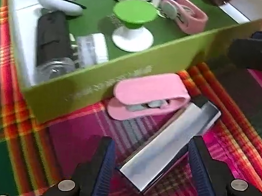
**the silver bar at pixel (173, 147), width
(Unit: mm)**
That'd be about 19mm.

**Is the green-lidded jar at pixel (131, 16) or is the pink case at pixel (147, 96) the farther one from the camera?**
The green-lidded jar is further away.

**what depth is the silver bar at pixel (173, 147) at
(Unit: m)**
Depth: 0.122m.

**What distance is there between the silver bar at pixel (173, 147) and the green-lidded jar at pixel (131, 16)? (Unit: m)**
My estimate is 0.095m.

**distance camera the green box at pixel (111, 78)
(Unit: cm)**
13.1cm.

